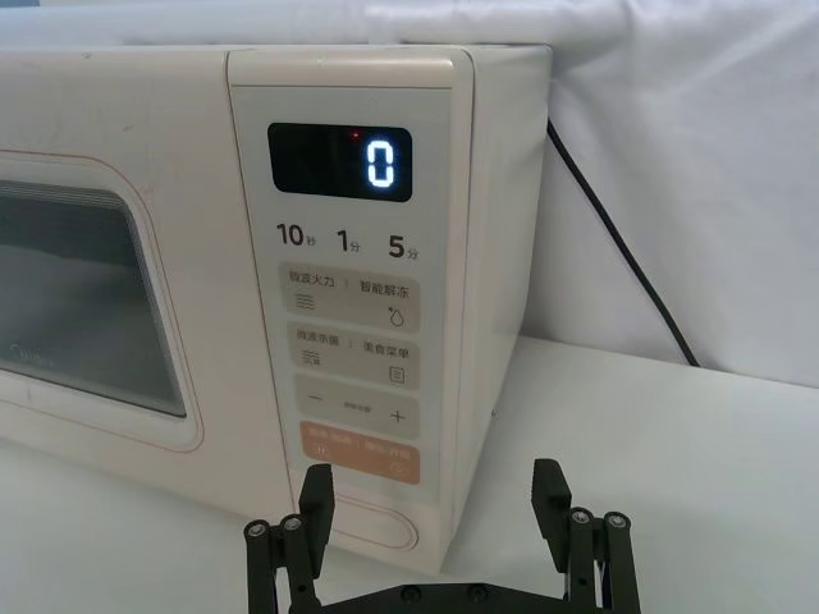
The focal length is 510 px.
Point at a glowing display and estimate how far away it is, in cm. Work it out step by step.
Position in the image: (341, 164)
Opposite edges: (338, 196), (341, 126)
Apparent size = sqrt((341 - 338)^2 + (196 - 126)^2) = 70 px
Actual size ≈ 2.3 cm
Distance from the camera = focal length * actual size / apparent size = 510 * 2.3 / 70 = 16.8 cm
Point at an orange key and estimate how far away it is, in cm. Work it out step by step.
Position in the image: (362, 452)
Opposite edges: (301, 438), (419, 467)
Apparent size = sqrt((419 - 301)^2 + (467 - 438)^2) = 122 px
Actual size ≈ 5.9 cm
Distance from the camera = focal length * actual size / apparent size = 510 * 5.9 / 122 = 24.7 cm
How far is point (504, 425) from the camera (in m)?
0.38
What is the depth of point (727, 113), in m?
0.34
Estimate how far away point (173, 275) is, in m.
0.22
